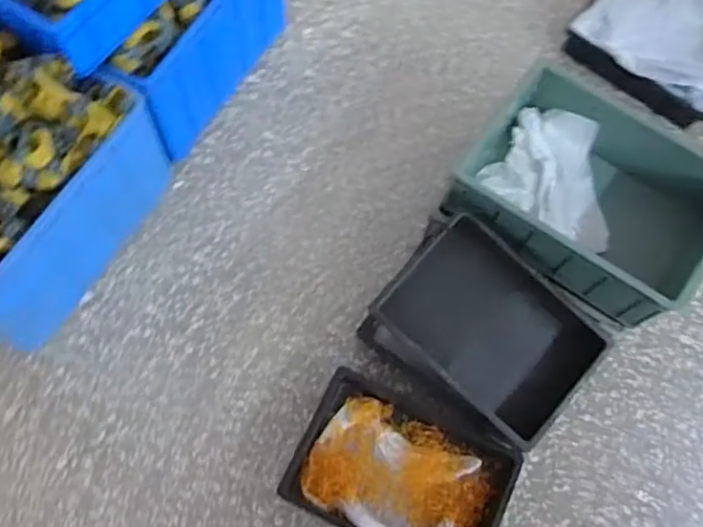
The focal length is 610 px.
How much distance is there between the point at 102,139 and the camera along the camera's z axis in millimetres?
1193

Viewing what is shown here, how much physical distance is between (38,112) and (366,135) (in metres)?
0.77

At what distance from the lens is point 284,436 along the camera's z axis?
1.32 m

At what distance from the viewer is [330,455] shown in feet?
4.23

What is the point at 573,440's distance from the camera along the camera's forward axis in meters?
1.30

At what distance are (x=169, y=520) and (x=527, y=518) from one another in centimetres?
74.4

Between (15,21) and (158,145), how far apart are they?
0.36 meters

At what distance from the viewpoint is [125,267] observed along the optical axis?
1453 mm

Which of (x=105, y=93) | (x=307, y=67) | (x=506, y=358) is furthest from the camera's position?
(x=307, y=67)

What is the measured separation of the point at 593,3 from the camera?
5.385 feet

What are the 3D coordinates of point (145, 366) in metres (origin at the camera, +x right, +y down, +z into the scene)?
(-0.470, 0.235, 1.352)

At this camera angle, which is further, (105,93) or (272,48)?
(272,48)

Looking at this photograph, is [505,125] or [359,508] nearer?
[359,508]

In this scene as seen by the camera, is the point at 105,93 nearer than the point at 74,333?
Yes

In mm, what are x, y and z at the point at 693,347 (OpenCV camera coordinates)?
(744, 185, 1370)

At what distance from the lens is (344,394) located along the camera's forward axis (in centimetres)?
132.5

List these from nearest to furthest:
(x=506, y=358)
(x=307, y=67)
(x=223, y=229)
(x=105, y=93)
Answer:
(x=105, y=93) → (x=506, y=358) → (x=223, y=229) → (x=307, y=67)

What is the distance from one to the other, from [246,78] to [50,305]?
77.8 cm

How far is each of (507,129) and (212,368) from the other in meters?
0.85

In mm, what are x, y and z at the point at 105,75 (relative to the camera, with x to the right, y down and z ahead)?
(-504, -382, 1234)

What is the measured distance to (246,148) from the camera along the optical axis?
1572 mm

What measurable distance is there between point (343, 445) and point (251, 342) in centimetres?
31.5

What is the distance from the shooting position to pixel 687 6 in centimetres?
156.3
